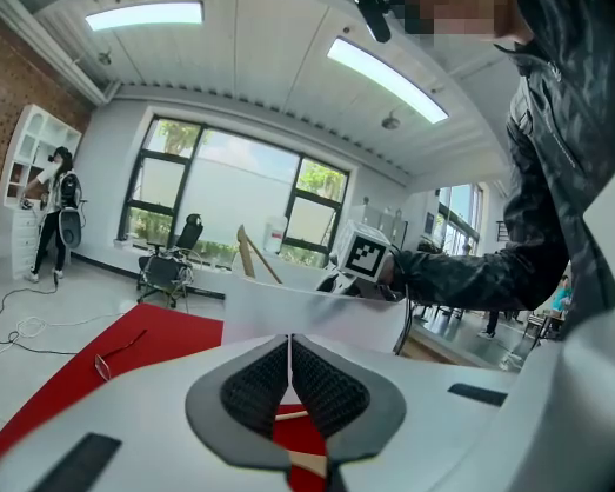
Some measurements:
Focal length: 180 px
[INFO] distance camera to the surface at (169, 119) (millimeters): 2095
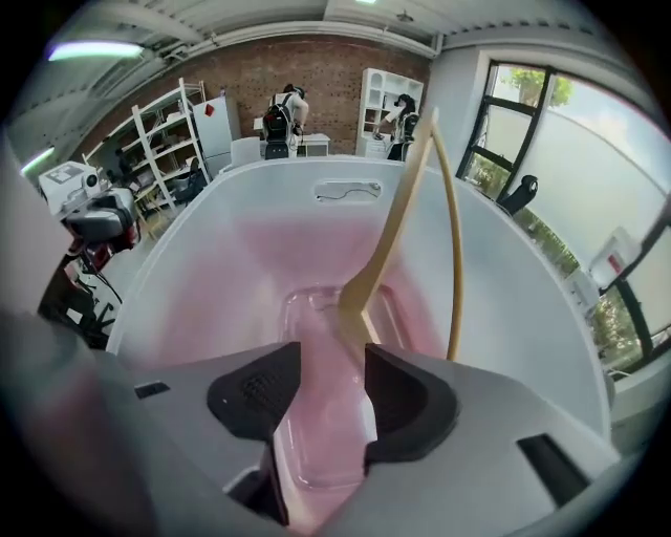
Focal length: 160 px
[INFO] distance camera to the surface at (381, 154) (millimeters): 2333
